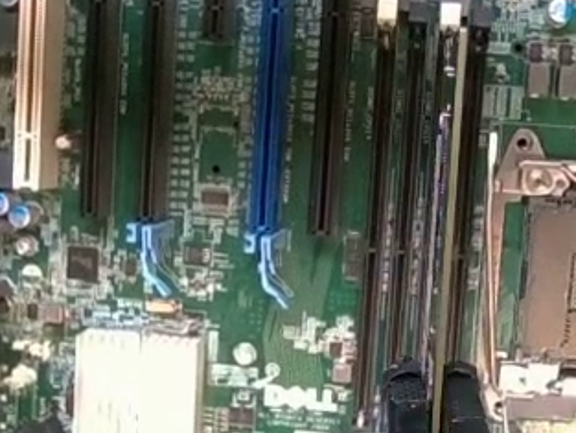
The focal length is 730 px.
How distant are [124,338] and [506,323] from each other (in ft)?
0.443

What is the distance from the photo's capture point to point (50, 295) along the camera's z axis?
0.278 meters

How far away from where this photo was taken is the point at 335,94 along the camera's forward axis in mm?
244

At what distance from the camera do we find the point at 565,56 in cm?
23.6

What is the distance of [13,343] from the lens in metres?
0.283

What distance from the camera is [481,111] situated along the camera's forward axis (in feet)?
0.782

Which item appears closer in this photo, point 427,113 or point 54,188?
point 427,113

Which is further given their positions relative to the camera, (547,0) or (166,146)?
(166,146)

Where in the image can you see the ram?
(449, 181)

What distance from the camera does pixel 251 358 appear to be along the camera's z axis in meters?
0.266

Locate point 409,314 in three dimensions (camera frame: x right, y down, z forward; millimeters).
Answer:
(43, 34, 252)

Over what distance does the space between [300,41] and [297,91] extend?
1.7 centimetres

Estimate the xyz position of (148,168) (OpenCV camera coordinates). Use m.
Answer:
(-0.047, -0.017, 0.256)

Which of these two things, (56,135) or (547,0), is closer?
(547,0)

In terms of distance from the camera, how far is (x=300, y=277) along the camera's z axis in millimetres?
261

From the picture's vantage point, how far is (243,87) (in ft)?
0.846

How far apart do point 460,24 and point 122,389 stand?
0.173 metres
